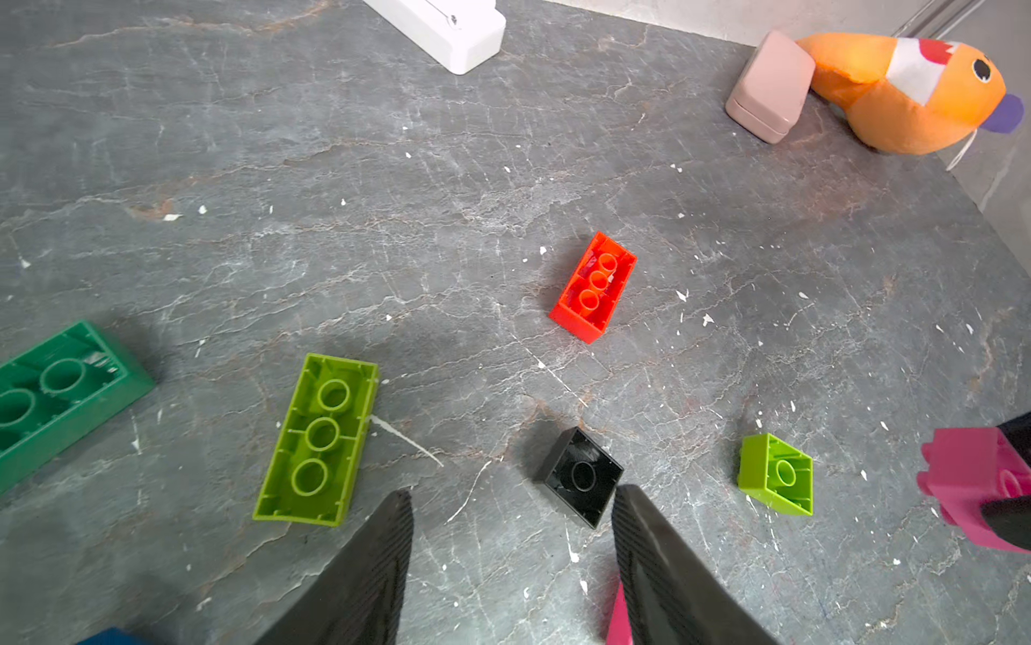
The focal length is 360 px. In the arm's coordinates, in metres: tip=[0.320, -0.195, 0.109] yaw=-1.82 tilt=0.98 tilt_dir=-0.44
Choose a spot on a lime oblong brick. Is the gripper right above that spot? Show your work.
Lime oblong brick: pixel (313, 468)
Going straight down, the gripper lands at: (462, 512)
Error right in the picture ≈ -0.068 m
Error up in the picture ≈ 0.016 m
Picture right, in the arm's axes = (cos(yaw), sin(yaw)) = (cos(-1.82), sin(-1.82)) = (-0.247, -0.969)
Picture up, in the arm's axes = (-sin(yaw), cos(yaw)) = (0.969, -0.247)
Move = error right * picture right + error up * picture up = -0.068 * (-0.247, -0.969) + 0.016 * (0.969, -0.247) = (0.032, 0.062) m
Goal = tip + move = (0.320, -0.195) + (0.032, 0.062) = (0.352, -0.133) m
Distance to move = sqrt(0.032^2 + 0.062^2) = 0.070 m
Lined up (within 0.02 m)? 0.070 >= 0.02, so no
